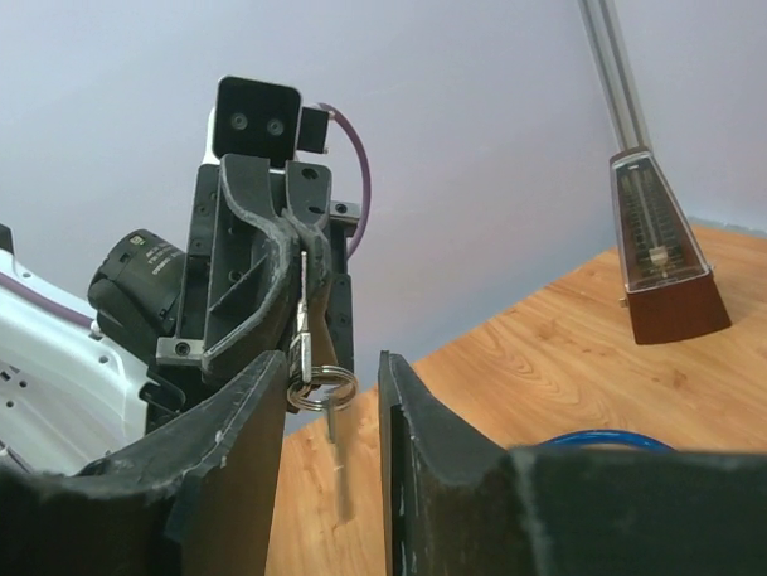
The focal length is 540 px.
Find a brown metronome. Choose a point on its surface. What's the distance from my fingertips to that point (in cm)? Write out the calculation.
Where the fingertips would meet: pixel (326, 365), depth ≈ 14.9 cm
Brown metronome: pixel (678, 311), depth ≈ 56.6 cm
Ahead = object depth - fingertip depth = 56.6 - 14.9 = 41.7 cm
Right of the fingertips ≈ 35.3 cm
Down from the fingertips ≈ -0.5 cm
Distance = √(ahead² + right² + down²) = √(41.7² + 35.3² + (-0.5)²) = 54.6 cm
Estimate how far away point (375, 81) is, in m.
0.719
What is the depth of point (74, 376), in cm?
35.3
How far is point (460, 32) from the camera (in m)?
0.725
